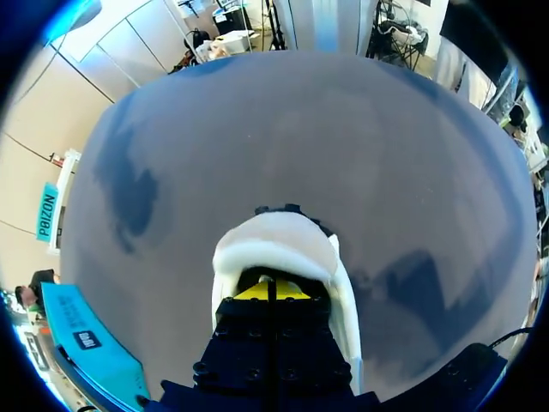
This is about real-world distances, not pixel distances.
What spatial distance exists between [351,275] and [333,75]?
29.0cm

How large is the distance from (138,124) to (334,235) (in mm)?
449

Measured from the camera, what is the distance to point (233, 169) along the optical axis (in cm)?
20.9

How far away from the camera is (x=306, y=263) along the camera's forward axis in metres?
0.071

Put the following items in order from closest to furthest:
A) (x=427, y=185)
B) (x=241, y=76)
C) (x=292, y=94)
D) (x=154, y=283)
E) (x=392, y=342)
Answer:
(x=392, y=342) < (x=427, y=185) < (x=154, y=283) < (x=292, y=94) < (x=241, y=76)

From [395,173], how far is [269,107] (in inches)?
7.26

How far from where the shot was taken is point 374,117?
0.634 feet

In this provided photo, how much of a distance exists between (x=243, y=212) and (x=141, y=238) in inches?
6.61

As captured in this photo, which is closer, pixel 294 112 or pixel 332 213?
pixel 332 213

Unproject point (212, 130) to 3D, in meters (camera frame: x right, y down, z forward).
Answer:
(-0.088, -0.116, 0.234)

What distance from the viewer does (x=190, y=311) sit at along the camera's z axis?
17.7 cm

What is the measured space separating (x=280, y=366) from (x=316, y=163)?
0.610ft

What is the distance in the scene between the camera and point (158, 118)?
10.96 inches

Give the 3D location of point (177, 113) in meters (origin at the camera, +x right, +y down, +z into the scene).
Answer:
(-0.175, -0.177, 0.266)

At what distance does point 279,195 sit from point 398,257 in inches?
5.70

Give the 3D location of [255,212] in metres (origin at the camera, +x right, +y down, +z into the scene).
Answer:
(-0.019, 0.002, 0.190)

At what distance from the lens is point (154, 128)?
272 millimetres

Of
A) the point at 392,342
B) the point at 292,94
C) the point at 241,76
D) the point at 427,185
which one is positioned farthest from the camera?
the point at 241,76

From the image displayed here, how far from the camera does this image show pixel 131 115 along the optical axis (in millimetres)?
322

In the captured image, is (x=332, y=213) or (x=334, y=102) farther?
(x=334, y=102)

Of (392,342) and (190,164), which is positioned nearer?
(392,342)

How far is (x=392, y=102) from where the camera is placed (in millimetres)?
194

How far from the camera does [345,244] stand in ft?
0.545
